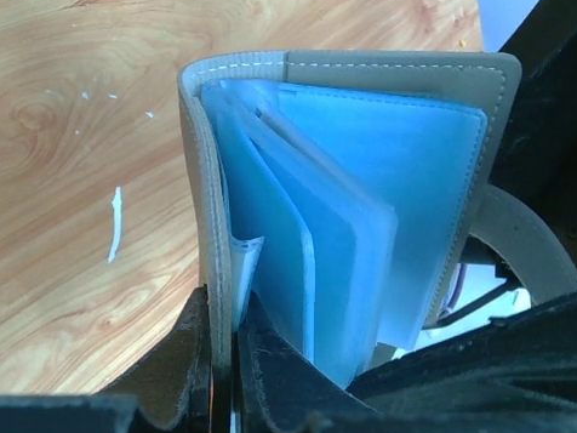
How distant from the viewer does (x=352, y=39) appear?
395 millimetres

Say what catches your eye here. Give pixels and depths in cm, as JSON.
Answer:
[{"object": "card holder", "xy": [387, 77], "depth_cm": 13.6}]

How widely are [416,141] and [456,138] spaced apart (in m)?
0.01

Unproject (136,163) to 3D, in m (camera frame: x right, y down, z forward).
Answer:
(-0.070, -0.025, 0.236)

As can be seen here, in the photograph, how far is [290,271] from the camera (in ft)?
0.40

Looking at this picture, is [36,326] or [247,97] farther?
[36,326]

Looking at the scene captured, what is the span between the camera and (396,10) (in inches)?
17.92

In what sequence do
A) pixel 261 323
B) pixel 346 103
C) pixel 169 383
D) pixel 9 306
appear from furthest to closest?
pixel 9 306
pixel 346 103
pixel 261 323
pixel 169 383

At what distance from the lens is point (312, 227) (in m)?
0.12

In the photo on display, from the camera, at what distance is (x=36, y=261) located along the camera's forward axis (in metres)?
0.20

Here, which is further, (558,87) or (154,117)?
(154,117)

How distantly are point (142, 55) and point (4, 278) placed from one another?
0.385 ft

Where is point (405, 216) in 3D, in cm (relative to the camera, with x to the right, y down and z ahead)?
(3.2, 0.0, 15.1)

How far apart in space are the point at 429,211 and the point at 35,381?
16.1 cm

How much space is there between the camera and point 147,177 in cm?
24.1

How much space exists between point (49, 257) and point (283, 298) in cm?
12.2

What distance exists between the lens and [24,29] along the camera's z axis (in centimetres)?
19.2

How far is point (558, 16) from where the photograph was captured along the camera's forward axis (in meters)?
0.15
